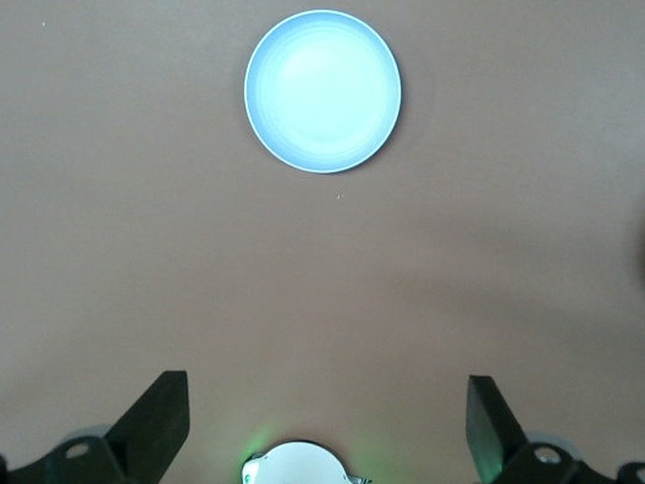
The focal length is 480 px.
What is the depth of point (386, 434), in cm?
72.1
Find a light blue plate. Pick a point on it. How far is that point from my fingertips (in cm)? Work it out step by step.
Where the fingertips would meet: pixel (328, 403), depth ≈ 16.4 cm
Light blue plate: pixel (323, 78), depth ≈ 60.7 cm
Ahead = object depth − fingertip depth = 60.7 − 16.4 = 44.3 cm
Right of the fingertips ≈ -3.5 cm
Down from the fingertips ≈ -24.8 cm
Distance = √(ahead² + right² + down²) = √(44.3² + (-3.5)² + (-24.8)²) = 50.9 cm
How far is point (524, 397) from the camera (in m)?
0.693
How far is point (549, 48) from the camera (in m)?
0.588
